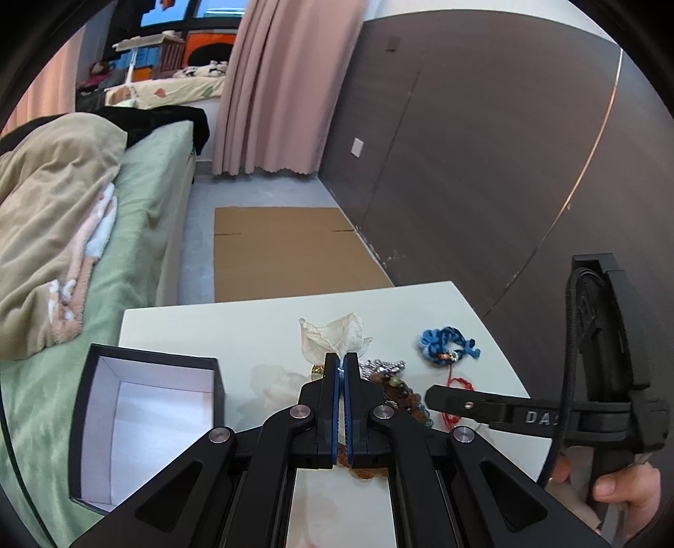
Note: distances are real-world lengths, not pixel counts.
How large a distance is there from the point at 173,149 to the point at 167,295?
448 mm

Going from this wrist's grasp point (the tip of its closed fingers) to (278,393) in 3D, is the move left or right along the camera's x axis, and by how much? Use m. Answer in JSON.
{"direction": "left", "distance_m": 0.052}

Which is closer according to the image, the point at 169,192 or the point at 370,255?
the point at 169,192

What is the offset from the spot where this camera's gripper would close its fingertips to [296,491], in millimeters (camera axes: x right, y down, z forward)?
(-32, 114, 21)

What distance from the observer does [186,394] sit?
6.94 inches

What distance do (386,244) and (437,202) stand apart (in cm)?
32.9

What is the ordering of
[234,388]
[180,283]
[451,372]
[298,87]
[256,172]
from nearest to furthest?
[234,388] < [451,372] < [180,283] < [298,87] < [256,172]

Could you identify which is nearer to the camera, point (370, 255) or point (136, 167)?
point (136, 167)

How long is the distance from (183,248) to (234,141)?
2.382 ft

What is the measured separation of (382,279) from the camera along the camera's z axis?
3.559 ft

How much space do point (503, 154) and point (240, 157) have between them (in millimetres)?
1349

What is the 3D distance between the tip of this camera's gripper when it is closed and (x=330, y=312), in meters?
0.157

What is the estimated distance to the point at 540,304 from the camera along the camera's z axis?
51.6cm

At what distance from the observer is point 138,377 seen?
0.505 ft

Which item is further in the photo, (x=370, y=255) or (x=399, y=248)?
(x=370, y=255)

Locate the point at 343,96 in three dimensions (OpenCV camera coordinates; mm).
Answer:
(32, -1201, 1252)

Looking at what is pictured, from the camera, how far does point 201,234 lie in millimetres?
998

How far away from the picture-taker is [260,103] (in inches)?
43.25

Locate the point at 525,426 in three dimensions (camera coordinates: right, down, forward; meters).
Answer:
(0.090, 0.064, 0.088)

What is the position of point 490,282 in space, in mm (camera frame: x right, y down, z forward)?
(440, -31, 659)

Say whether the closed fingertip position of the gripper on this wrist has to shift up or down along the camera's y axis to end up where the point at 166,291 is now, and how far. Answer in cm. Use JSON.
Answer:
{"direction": "up", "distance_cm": 4.0}

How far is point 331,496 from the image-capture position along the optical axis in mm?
155

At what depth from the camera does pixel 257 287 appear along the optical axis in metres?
0.882

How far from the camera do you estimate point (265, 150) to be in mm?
1361

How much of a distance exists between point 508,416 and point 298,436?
0.105 m

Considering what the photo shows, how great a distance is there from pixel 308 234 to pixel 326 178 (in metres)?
0.620

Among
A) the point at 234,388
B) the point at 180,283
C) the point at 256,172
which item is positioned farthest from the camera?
the point at 256,172
